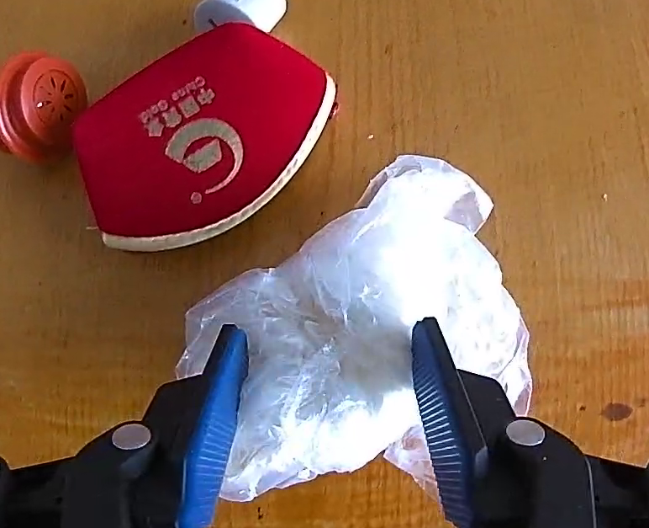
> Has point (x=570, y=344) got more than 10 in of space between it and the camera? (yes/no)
No.
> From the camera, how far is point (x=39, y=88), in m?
Point (x=39, y=88) sits about 0.160 m away.
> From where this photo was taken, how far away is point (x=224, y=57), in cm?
14.6 cm, roughly.
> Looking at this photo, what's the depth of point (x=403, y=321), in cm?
It's 11.7 cm away.
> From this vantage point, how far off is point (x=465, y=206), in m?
Roughly 0.137 m.
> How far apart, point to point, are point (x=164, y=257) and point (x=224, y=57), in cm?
About 7.2 cm apart.
